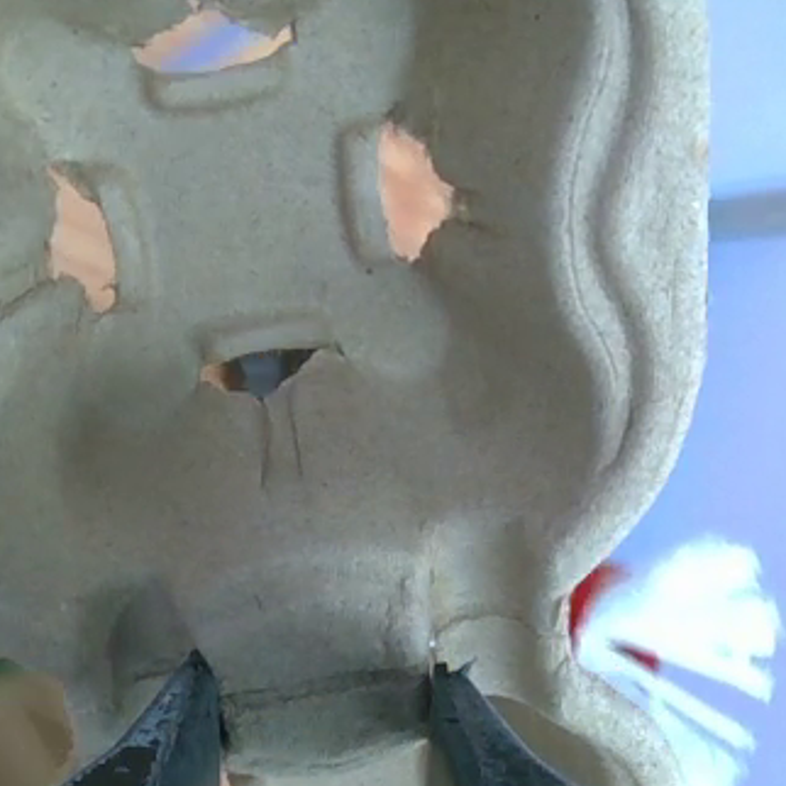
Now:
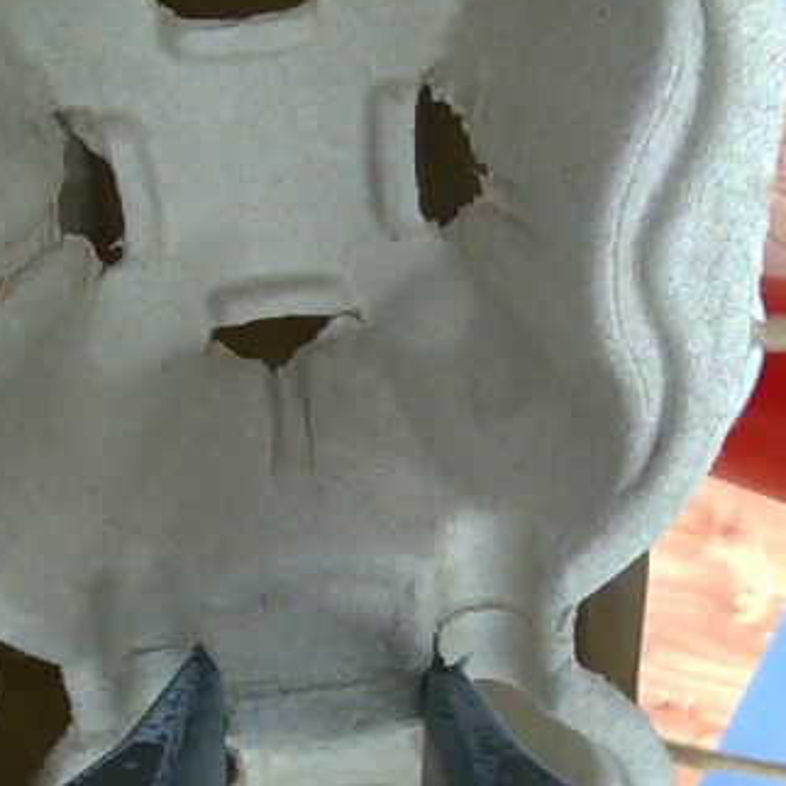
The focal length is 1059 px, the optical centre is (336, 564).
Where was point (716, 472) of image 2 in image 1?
hidden
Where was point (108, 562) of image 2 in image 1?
moved
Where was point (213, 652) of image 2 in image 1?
moved
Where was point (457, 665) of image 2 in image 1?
moved
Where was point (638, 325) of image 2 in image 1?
moved
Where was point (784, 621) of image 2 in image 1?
out of view
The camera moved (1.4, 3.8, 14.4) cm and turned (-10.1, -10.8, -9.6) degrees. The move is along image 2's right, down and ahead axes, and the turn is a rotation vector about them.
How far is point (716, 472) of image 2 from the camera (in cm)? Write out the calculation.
In image 1: hidden, so can't triangulate
Estimated depth ≈ 53.1 cm
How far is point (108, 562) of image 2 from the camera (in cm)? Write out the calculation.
In image 1: it moved, so can't triangulate
Estimated depth ≈ 13.9 cm
